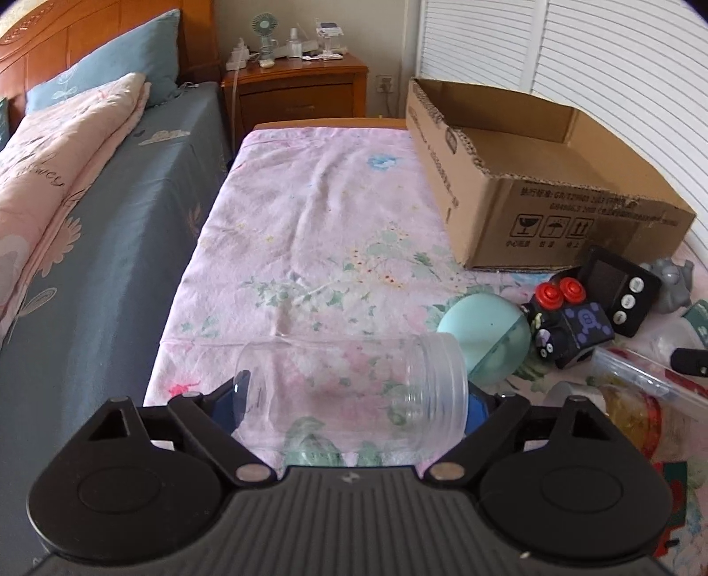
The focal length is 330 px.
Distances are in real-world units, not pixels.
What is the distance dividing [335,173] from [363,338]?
0.181 meters

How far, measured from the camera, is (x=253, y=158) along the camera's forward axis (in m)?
0.316

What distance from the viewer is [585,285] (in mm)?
185

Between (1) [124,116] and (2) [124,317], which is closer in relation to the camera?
(2) [124,317]

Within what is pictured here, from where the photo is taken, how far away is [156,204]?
0.439 metres

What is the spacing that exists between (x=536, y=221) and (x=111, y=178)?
685 millimetres

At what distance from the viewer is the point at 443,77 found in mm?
1022

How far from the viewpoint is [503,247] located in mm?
198

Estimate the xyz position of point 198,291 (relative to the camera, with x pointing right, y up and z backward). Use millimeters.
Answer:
(-103, 4, -207)

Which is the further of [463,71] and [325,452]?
[463,71]

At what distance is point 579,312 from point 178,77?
50.47 inches

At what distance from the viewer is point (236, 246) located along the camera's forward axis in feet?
0.762

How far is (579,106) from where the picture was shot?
484mm

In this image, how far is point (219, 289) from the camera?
0.678ft

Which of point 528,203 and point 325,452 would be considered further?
point 528,203

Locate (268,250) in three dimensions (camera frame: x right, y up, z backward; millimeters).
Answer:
(-59, 34, -230)

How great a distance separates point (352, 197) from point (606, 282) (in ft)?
0.691
